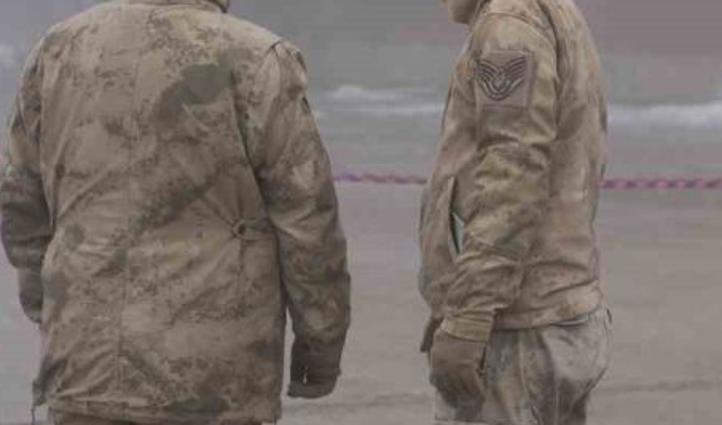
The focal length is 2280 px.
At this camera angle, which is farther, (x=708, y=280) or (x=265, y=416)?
(x=708, y=280)

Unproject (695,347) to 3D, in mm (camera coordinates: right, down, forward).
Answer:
(1345, 545, 9130)

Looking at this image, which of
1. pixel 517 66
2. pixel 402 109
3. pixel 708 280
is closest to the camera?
pixel 517 66

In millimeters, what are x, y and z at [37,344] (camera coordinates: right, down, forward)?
(-1282, 523, 9152)

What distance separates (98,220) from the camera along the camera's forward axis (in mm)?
4439

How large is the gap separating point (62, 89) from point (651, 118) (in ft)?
56.5

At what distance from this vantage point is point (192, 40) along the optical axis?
14.5 feet

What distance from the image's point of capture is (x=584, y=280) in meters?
4.58

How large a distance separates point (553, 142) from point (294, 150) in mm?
521

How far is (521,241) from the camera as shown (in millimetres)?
4397

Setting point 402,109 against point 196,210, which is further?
point 402,109

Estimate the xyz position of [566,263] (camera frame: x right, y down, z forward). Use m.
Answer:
(0.41, 0.10, 4.54)

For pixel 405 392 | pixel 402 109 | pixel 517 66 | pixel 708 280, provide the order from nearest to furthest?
pixel 517 66
pixel 405 392
pixel 708 280
pixel 402 109

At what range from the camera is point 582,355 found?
4538mm

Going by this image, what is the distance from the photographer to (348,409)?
791cm

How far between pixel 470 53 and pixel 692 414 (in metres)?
3.60

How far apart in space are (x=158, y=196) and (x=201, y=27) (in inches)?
13.3

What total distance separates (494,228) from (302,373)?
1.80ft

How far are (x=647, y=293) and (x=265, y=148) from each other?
6379mm

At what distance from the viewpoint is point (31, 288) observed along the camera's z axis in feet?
15.4

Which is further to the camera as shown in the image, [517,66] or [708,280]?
[708,280]

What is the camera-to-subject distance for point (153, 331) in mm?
4354

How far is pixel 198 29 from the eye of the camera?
175 inches
